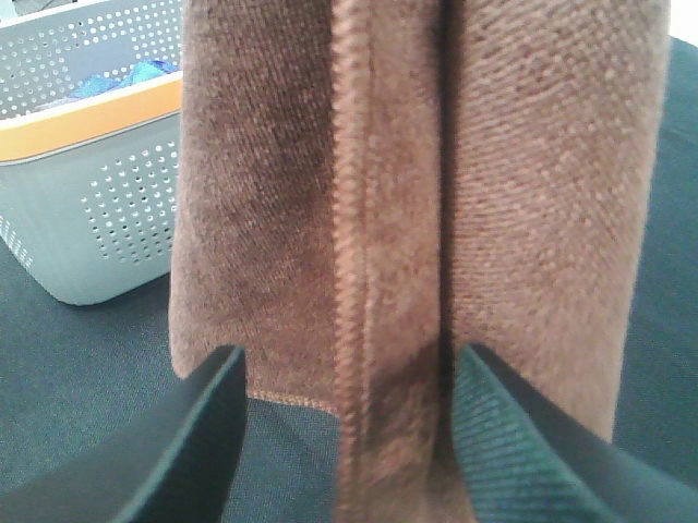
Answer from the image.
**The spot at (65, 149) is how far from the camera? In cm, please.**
38.2

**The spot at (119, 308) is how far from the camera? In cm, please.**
49.3

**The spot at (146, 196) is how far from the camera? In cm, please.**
45.0

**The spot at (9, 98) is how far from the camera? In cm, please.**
58.6

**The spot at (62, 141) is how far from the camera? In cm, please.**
37.6

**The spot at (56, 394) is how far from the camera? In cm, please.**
43.0

